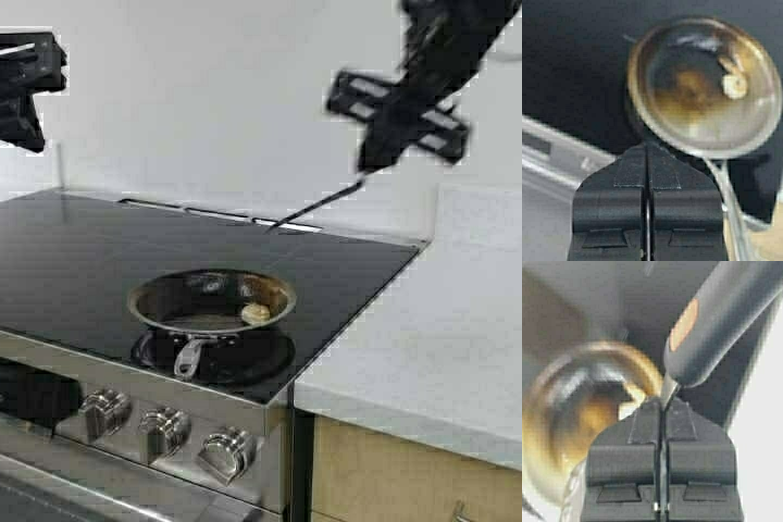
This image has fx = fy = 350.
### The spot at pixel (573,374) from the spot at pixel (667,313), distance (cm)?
13.0 cm

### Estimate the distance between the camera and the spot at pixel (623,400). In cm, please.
40.4 cm

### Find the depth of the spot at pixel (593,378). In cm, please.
41.2 cm

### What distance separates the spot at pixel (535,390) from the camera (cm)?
41.6 cm

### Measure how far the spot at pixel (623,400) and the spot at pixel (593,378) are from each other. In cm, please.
4.4 cm

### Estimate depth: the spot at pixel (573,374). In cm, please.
41.2 cm

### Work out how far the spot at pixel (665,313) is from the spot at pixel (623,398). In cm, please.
11.0 cm

